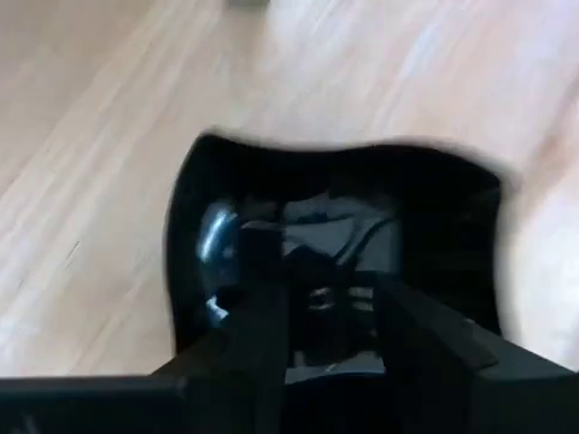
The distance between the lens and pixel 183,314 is 0.116 m.
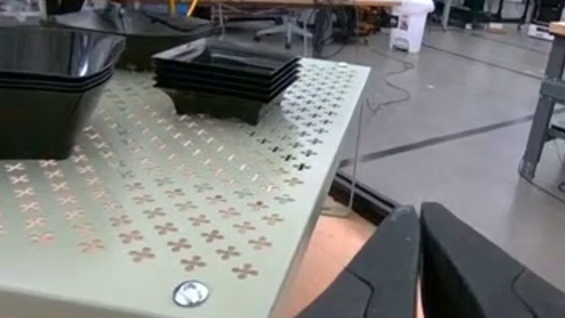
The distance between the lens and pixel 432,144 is 2.942 m.
